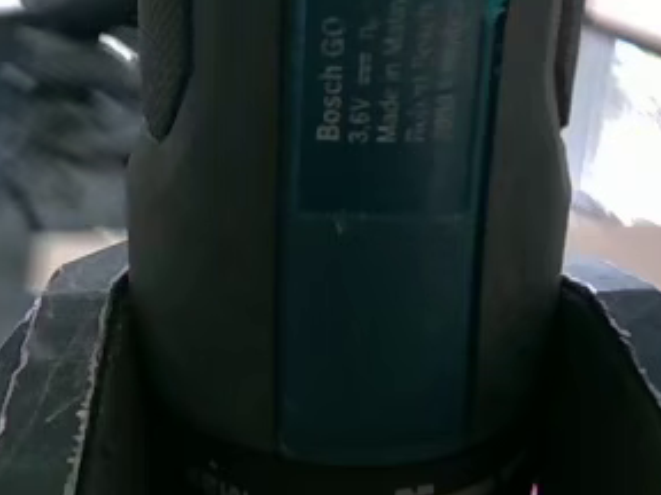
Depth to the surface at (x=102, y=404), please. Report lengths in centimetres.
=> Estimated at 6.4 centimetres.
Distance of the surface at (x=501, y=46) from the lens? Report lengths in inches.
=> About 2.5 inches.
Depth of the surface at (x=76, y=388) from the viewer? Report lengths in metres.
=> The camera is 0.065 metres from the surface at (x=76, y=388).
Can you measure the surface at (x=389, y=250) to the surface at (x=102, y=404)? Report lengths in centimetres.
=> My estimate is 2.3 centimetres.
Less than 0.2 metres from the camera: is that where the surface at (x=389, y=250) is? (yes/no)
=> yes
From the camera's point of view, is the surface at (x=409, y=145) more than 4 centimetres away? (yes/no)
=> yes
